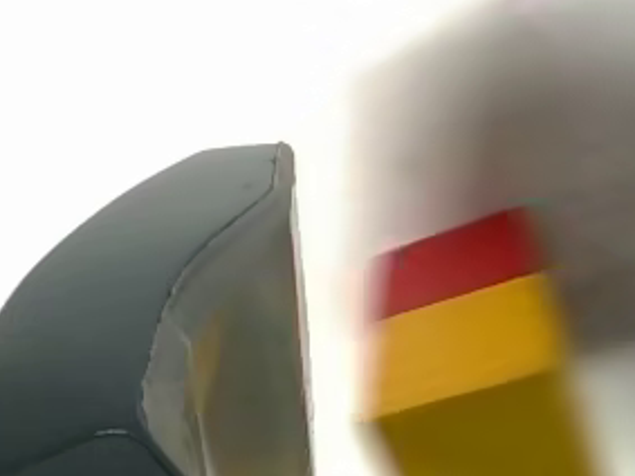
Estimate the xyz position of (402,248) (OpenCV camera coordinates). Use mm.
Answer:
(23, 3, 244)

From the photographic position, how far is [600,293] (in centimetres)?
24.3

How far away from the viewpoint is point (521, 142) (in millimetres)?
229

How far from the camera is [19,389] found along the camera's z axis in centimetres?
8.0

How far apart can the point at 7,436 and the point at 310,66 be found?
0.551 ft

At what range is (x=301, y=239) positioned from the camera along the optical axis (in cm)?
25.1

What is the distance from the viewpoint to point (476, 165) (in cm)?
23.3

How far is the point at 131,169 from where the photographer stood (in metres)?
0.25

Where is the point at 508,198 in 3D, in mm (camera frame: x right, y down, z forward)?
(51, -10, 236)

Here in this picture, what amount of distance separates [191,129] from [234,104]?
1.4 centimetres

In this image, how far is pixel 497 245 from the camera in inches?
8.83

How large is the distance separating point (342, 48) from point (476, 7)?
35 millimetres

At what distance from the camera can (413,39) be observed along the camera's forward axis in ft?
0.73

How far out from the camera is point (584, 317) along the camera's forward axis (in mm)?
247

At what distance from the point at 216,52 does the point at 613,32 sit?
10.0 cm

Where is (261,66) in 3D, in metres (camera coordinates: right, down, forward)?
(-0.015, -0.045, 0.231)

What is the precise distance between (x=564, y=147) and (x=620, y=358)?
0.07m
